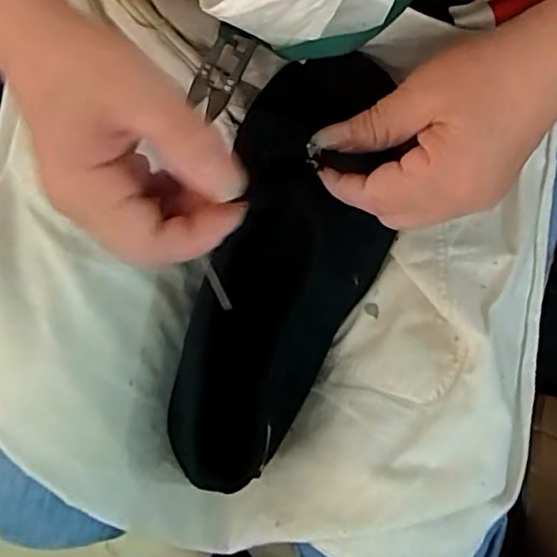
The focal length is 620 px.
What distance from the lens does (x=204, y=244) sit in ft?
0.871

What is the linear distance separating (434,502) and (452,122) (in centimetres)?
19.1

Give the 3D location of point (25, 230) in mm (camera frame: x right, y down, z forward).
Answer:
(-146, -30, 373)

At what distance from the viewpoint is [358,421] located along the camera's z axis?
355 mm

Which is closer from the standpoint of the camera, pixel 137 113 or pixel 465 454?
pixel 137 113

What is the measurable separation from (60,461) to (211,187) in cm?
18.5

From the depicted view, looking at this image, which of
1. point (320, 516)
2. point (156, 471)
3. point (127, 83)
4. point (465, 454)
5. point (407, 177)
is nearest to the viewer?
point (127, 83)

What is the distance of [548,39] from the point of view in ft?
0.820

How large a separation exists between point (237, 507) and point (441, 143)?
0.272m

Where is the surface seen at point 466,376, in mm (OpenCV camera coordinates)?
(97, 48, 327)

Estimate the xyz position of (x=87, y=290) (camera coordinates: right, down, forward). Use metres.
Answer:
(-0.104, 0.004, 0.358)

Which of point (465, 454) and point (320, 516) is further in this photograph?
point (320, 516)

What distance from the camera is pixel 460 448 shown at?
1.074ft

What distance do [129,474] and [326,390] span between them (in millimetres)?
118

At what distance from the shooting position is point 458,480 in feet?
1.079

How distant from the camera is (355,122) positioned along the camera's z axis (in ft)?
0.974

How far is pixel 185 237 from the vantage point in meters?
0.262

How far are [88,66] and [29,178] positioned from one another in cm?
16.0

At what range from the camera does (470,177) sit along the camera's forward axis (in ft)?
0.851

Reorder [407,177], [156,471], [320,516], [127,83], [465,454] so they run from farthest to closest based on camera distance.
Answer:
[156,471] → [320,516] → [465,454] → [407,177] → [127,83]

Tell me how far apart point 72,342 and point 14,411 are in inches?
1.70

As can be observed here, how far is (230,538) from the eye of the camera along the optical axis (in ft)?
1.393
